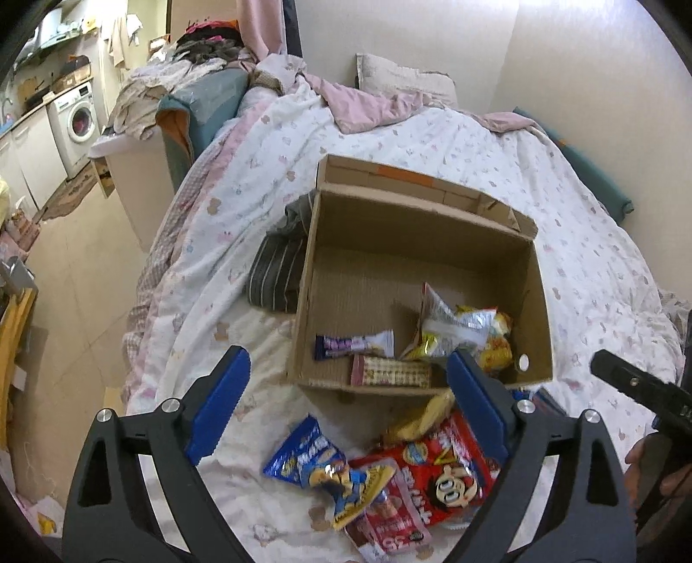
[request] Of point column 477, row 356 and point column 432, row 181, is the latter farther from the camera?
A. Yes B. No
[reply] A. Yes
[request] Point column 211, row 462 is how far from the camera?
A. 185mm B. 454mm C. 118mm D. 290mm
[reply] A. 185mm
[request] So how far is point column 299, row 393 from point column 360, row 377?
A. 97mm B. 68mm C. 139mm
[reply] B. 68mm
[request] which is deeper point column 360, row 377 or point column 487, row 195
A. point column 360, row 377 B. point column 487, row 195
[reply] B. point column 487, row 195
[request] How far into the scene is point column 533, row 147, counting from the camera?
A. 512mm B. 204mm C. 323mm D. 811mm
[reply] D. 811mm
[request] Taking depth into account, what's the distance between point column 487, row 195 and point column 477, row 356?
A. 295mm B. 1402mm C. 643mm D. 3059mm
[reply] A. 295mm
